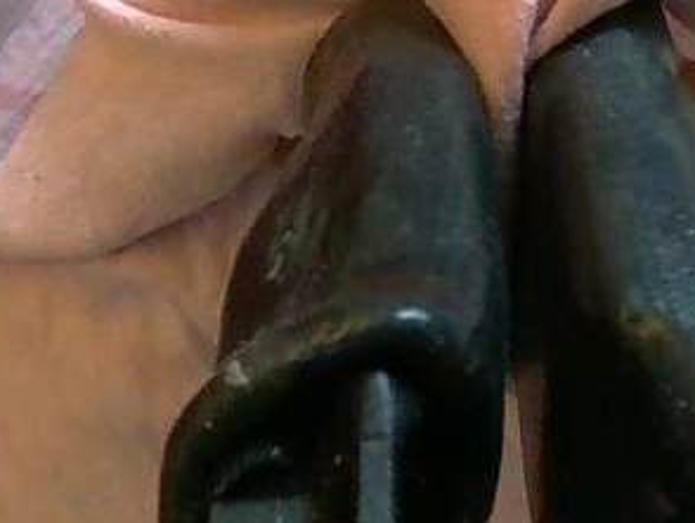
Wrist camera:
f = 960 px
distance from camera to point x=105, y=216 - 12.8 cm.
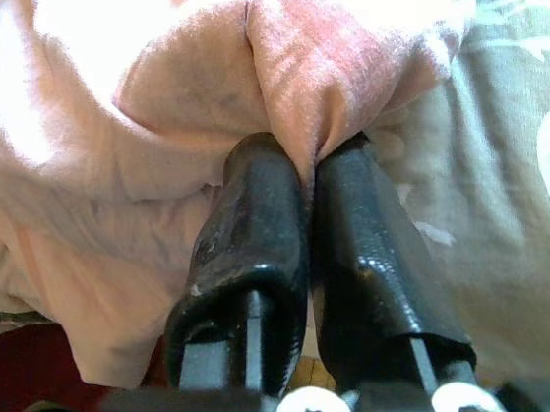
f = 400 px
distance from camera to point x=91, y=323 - 19.9 cm.
